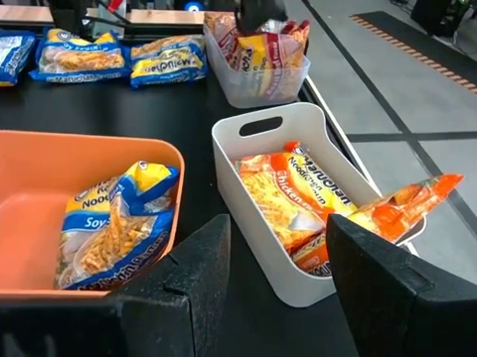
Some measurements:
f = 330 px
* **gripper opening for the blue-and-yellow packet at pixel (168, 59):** 11.4 cm
